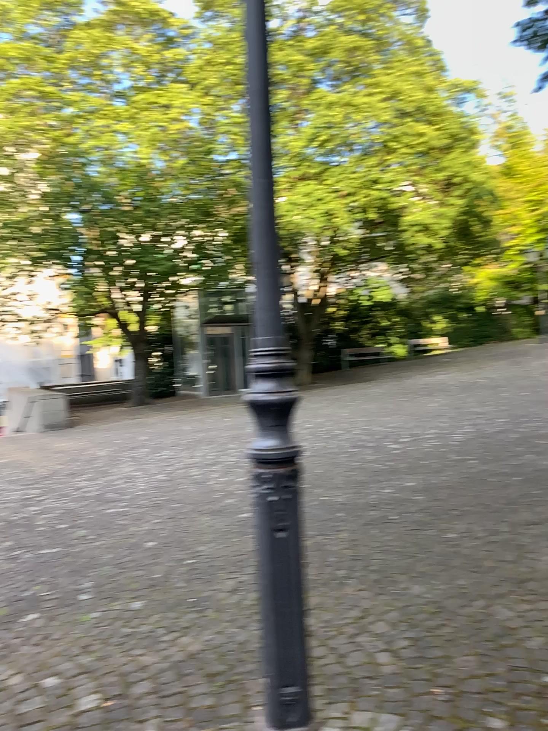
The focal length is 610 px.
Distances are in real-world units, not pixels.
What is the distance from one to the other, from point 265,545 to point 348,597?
113 cm

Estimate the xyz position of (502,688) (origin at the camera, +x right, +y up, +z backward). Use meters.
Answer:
(0.85, -1.23, -2.25)

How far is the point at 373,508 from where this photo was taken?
464 centimetres

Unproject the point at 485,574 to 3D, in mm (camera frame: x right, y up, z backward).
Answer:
(1155, -1177, -3299)

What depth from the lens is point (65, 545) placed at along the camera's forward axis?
4.52 metres

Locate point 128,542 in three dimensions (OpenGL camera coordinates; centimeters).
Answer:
(-107, -137, -448)

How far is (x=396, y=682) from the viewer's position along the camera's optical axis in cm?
236

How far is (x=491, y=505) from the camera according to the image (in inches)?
172

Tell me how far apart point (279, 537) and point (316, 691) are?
6.88ft

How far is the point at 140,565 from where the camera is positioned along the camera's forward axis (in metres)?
4.00

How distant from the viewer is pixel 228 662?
263 cm

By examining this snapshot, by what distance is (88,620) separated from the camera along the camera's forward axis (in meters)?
3.30

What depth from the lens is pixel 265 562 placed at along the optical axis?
3869mm

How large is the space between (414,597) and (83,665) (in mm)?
1651

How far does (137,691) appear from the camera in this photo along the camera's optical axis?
255 cm
